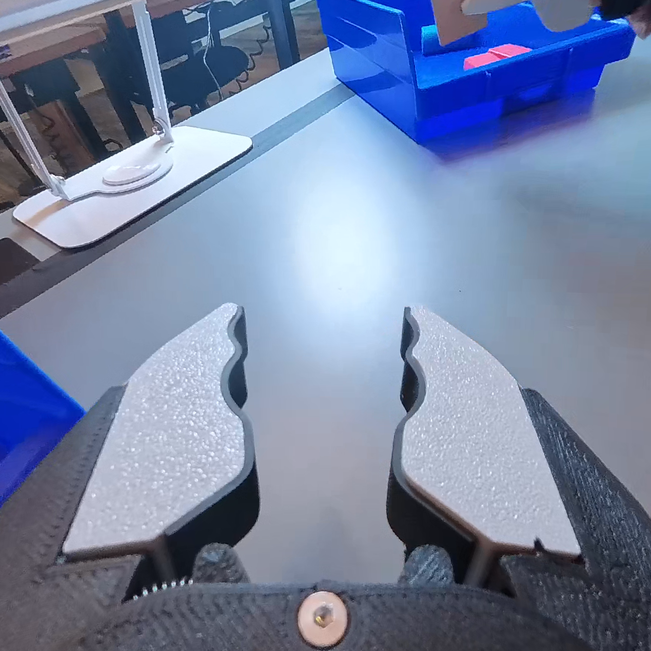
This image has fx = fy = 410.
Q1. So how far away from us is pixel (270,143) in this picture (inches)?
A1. 17.8 in

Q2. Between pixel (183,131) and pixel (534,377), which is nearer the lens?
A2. pixel (534,377)

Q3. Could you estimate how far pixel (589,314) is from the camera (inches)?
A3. 8.5 in

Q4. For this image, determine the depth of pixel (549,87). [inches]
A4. 15.1 in

